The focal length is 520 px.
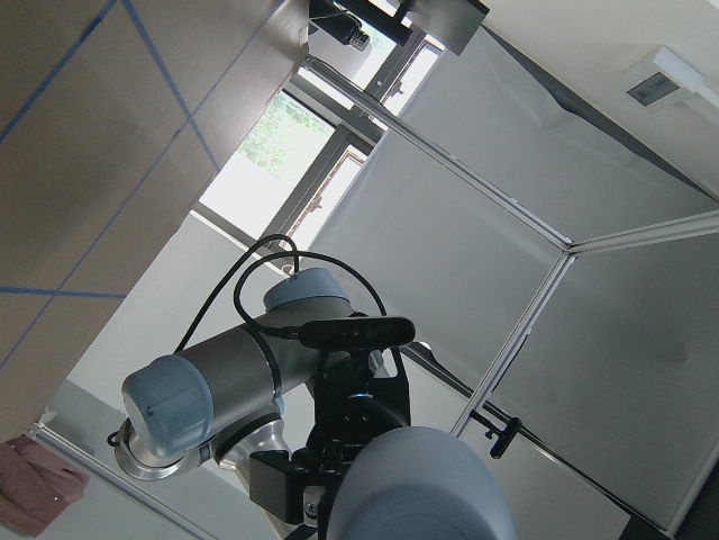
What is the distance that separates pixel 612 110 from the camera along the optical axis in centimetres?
268.9

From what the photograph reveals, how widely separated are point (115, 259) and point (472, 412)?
3.142 ft

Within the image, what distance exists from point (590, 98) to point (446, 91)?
0.751 m

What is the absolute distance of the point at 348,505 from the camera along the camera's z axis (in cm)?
26.4

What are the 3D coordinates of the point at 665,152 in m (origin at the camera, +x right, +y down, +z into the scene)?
(1.614, -0.631, 2.743)

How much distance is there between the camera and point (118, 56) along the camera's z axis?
0.641 meters

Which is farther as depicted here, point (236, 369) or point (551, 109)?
point (551, 109)

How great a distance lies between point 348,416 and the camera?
1.259 feet

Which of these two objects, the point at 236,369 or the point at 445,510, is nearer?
the point at 445,510

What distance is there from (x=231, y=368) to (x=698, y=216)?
94.6cm

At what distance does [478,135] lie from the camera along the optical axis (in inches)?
105.94

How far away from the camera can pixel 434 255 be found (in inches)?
101.41

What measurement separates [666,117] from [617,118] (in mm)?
267

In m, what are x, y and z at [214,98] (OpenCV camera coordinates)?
(-0.276, -0.329, 0.989)

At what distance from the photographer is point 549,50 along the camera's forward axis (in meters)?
2.555

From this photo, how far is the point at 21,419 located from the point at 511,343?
1.217 metres

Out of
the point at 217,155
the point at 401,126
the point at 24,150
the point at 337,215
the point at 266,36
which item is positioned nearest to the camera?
the point at 24,150

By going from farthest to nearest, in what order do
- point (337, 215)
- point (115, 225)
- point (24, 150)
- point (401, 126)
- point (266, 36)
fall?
point (337, 215), point (401, 126), point (266, 36), point (115, 225), point (24, 150)

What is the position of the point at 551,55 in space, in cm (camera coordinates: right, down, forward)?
(95.1, -107.5, 258.8)

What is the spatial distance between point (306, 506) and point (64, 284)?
77.7 centimetres

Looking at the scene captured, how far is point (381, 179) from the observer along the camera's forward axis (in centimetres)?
256.3

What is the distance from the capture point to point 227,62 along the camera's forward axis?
94.2 centimetres

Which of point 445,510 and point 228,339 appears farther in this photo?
point 228,339
